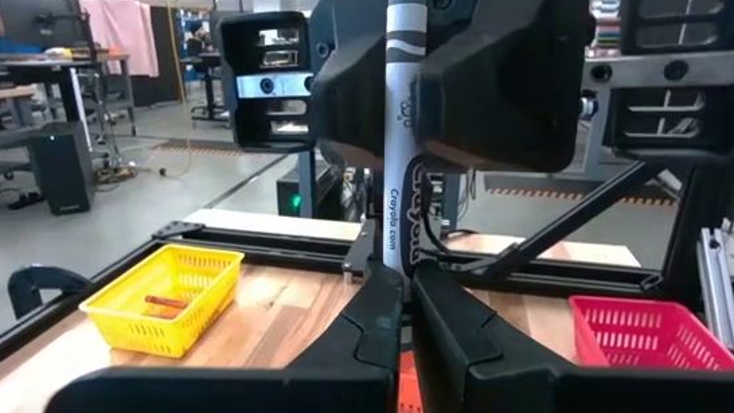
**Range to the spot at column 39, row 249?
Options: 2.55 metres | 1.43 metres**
2.55 metres

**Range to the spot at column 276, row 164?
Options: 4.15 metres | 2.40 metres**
4.15 metres

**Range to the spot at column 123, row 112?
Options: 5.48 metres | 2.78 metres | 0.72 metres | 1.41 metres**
5.48 metres

